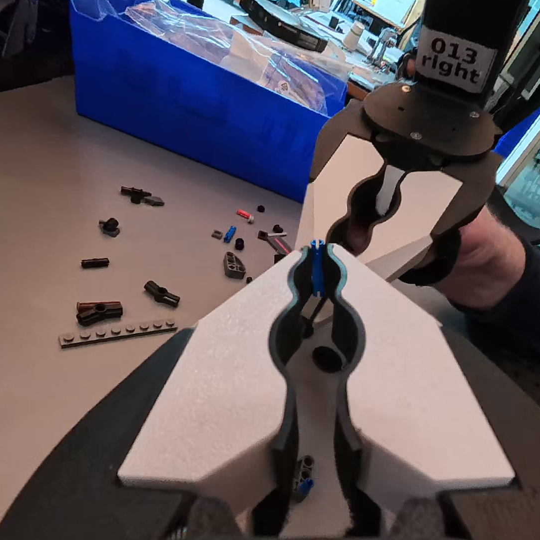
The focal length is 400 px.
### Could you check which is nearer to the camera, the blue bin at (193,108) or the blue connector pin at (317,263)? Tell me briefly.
The closer one is the blue connector pin.

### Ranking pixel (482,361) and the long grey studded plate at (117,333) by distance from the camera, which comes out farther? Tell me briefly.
That's the long grey studded plate at (117,333).

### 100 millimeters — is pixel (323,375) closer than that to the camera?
No

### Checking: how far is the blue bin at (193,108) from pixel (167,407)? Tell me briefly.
Close to 390 millimeters.

